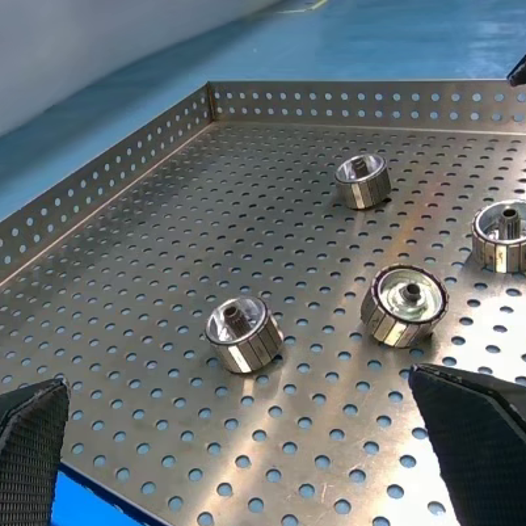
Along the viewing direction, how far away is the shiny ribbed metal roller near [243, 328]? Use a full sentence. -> The z-distance from the camera to the shiny ribbed metal roller near [243, 328] is 11.2 inches.
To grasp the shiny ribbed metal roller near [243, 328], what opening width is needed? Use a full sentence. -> To fit around the shiny ribbed metal roller near [243, 328], the fingers should spread 1.4 inches.
